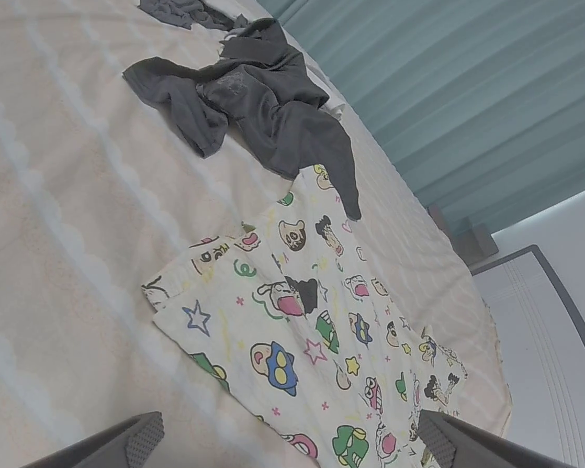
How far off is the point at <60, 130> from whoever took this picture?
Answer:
18.0 centimetres
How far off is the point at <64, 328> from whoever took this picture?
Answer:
12.2 centimetres
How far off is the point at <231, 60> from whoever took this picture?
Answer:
34.7 centimetres
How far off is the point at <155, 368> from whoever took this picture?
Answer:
14.7 centimetres
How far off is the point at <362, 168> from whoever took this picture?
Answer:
77.2 centimetres
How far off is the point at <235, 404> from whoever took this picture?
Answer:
17.2 centimetres
